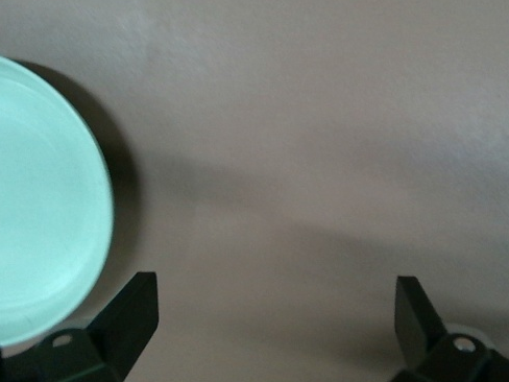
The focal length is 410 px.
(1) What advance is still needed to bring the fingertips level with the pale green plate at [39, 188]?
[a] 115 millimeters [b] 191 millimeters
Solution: a
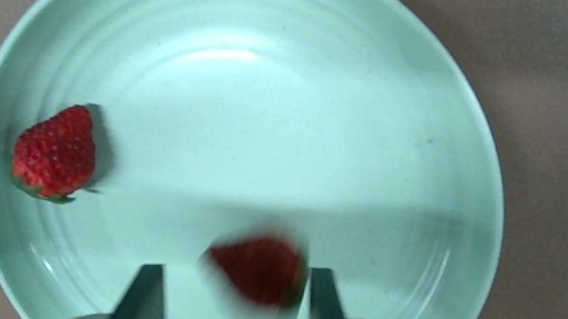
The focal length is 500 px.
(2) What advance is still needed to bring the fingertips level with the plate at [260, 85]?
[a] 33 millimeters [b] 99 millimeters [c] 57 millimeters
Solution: a
